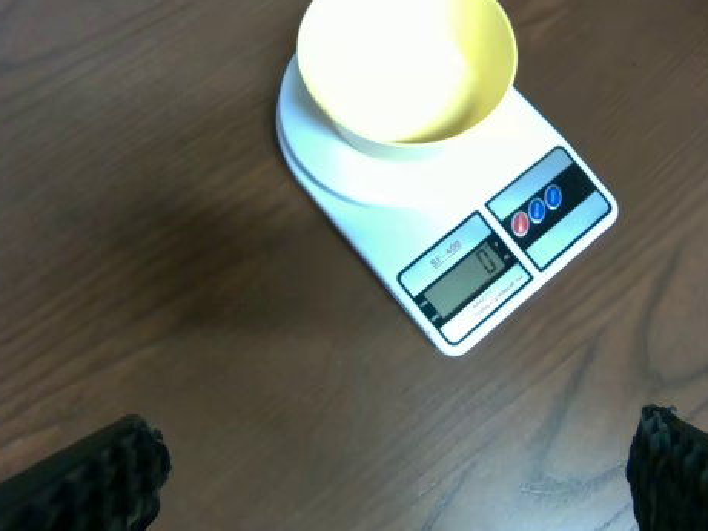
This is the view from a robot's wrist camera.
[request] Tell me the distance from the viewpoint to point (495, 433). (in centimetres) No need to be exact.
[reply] 29 centimetres
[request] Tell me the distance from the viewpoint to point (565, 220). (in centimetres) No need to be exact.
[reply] 31 centimetres
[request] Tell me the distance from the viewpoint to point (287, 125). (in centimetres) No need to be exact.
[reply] 31 centimetres
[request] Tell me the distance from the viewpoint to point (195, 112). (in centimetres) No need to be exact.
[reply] 36 centimetres
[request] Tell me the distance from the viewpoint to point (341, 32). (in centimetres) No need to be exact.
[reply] 30 centimetres
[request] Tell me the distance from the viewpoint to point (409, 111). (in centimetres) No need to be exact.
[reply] 31 centimetres
